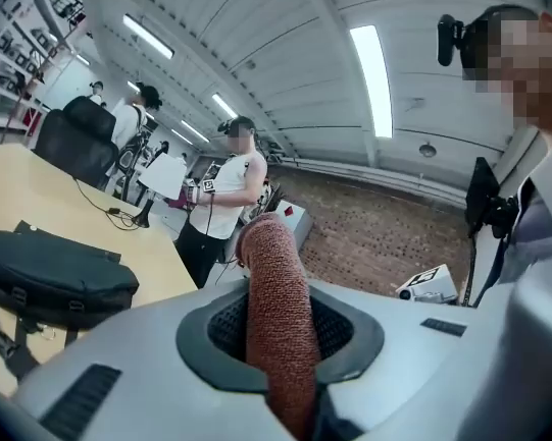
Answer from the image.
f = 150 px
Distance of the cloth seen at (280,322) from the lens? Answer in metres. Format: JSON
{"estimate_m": 0.07}
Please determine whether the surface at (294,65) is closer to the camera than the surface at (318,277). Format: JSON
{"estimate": true}
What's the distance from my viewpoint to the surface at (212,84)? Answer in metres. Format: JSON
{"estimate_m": 2.29}
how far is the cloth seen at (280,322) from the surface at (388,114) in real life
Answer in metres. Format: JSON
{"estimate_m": 1.84}
